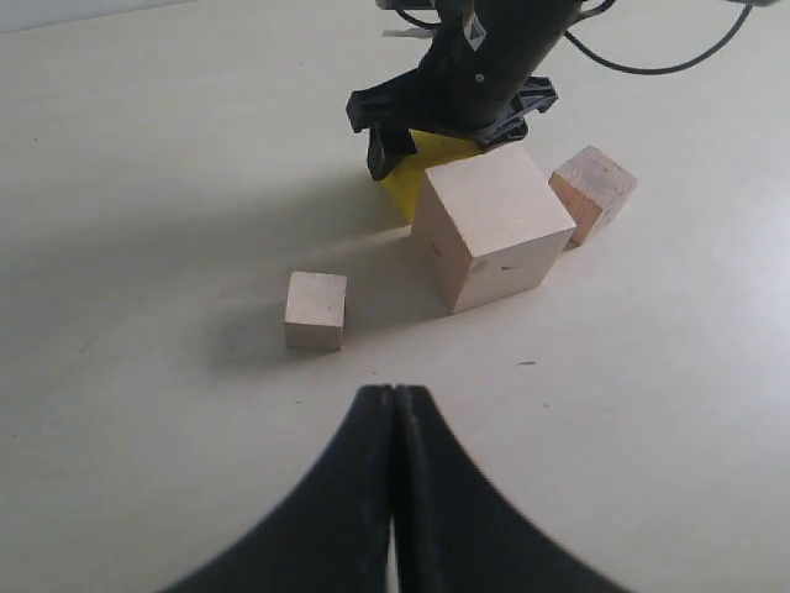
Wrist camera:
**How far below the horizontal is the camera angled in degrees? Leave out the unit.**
60

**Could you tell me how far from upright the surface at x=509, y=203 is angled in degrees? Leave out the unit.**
89

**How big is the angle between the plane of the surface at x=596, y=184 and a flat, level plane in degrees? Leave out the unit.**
1

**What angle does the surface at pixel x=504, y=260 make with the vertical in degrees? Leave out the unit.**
1

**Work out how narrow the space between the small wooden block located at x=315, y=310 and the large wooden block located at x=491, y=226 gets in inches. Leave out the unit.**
2.7

